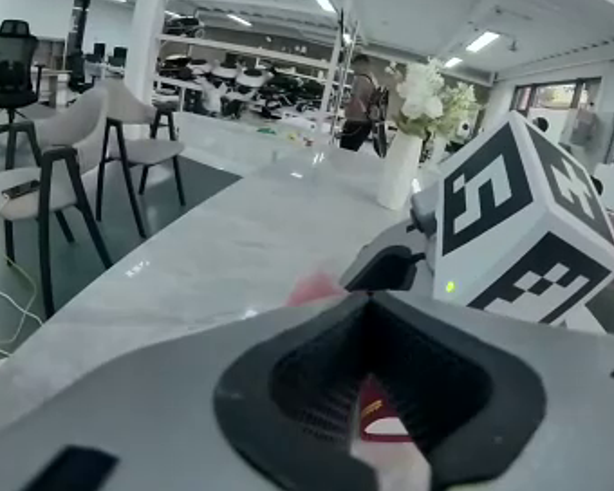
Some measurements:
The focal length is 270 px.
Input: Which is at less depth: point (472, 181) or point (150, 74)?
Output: point (472, 181)
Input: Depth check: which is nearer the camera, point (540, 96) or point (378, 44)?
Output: point (540, 96)
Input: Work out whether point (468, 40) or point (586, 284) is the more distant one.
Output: point (468, 40)
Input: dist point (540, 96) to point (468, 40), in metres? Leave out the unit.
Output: 1.53
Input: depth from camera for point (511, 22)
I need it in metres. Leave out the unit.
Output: 2.16
